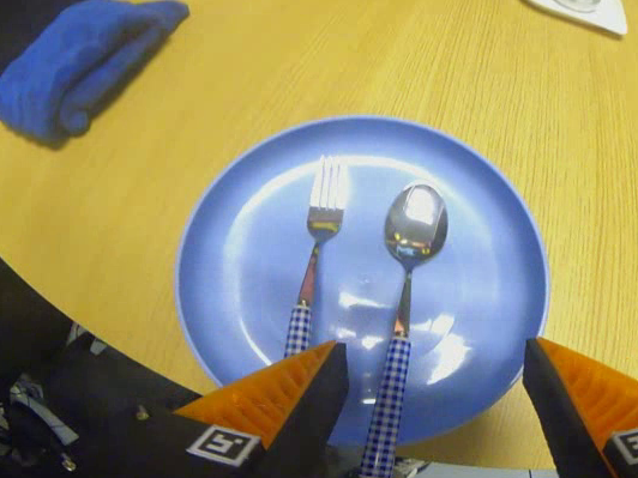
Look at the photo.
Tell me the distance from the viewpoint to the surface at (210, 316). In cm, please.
20.6
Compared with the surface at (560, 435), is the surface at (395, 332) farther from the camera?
Yes
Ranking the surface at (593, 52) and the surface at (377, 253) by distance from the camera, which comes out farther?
surface at (593, 52)
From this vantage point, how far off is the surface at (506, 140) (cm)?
23.8
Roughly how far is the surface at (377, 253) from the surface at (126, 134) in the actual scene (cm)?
23.6
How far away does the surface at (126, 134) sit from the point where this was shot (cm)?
28.7
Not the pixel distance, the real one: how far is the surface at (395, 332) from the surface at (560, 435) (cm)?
11.1
